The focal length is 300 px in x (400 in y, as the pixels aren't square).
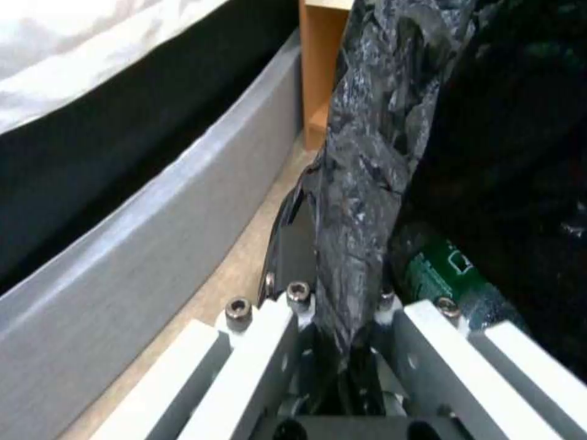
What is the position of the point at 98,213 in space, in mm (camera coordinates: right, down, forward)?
(-282, -7, 427)

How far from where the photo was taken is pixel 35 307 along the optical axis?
1.181ft

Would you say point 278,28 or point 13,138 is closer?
point 13,138

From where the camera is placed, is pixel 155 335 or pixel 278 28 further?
pixel 278 28

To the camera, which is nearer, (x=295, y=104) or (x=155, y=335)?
(x=155, y=335)

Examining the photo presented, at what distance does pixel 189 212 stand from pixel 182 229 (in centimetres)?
2.5

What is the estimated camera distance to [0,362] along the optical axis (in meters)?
0.348

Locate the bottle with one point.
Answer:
(447, 273)

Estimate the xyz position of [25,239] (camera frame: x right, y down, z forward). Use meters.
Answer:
(-0.332, 0.018, 0.364)

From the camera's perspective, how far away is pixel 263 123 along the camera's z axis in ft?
2.074

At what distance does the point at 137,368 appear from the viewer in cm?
49.4

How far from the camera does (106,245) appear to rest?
408 millimetres

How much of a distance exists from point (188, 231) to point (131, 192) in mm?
99

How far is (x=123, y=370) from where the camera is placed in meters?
0.486

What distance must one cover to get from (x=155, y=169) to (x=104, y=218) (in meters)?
0.093

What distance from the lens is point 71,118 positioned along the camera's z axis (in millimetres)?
364

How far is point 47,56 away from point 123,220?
0.176 meters

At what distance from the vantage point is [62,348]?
0.397m
